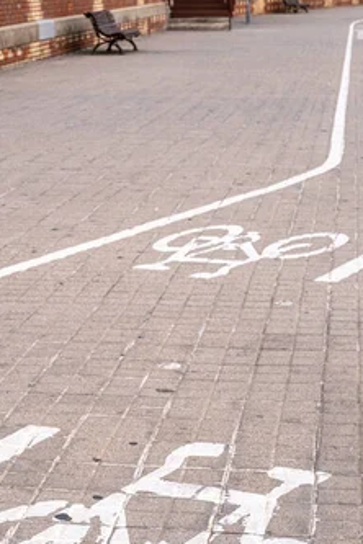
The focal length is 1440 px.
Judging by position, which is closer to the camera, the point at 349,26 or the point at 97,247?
the point at 97,247

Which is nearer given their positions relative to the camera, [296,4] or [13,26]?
[13,26]

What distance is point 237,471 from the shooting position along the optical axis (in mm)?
5694

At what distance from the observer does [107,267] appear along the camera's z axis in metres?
9.68

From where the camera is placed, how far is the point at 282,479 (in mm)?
5594

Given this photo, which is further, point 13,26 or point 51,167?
point 13,26

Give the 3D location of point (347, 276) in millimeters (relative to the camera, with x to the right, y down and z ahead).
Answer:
(1069, 32, 9325)

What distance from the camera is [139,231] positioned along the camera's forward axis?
36.0 feet

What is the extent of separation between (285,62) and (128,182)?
56.1 feet

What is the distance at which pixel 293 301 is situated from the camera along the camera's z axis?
867 centimetres

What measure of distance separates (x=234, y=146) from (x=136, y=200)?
381cm

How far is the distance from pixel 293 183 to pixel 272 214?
1.66 metres

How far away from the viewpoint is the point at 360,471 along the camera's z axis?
5674 millimetres

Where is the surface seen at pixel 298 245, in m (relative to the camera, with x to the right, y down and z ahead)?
(0.84, -0.19, 10.34)

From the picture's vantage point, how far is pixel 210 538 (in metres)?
5.02

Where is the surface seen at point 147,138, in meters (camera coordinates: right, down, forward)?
(-0.39, -1.56, 16.84)

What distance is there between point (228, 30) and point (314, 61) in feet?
51.8

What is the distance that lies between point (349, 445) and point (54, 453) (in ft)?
4.02

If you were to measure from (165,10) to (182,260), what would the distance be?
37.3 metres

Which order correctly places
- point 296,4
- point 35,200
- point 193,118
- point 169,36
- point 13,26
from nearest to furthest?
point 35,200, point 193,118, point 13,26, point 169,36, point 296,4

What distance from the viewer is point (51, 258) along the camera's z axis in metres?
9.94

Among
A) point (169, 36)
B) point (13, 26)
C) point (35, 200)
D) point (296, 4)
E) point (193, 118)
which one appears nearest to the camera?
point (35, 200)

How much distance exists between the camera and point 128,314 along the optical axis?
837 centimetres
